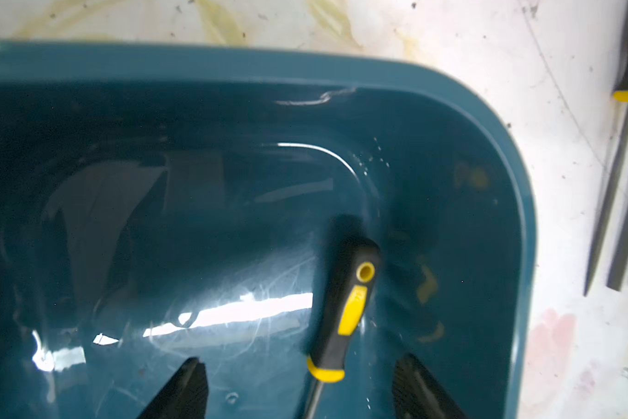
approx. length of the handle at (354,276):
6 centimeters
